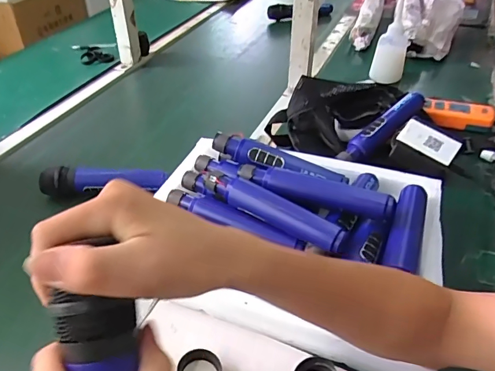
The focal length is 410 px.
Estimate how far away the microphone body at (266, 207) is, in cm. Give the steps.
Endpoints: (203, 174), (340, 244)
True size ≈ 18.5 cm
Size in the image = √((340 - 203)² + (244 - 174)²) = 154 px
Distance = focal length · true size / size in the image = 410 · 18.5 / 154 = 49.3 cm
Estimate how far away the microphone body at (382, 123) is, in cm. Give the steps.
Endpoints: (344, 160), (422, 94)
True size ≈ 16.3 cm
Size in the image = √((422 - 344)² + (160 - 94)²) = 102 px
Distance = focal length · true size / size in the image = 410 · 16.3 / 102 = 65.5 cm
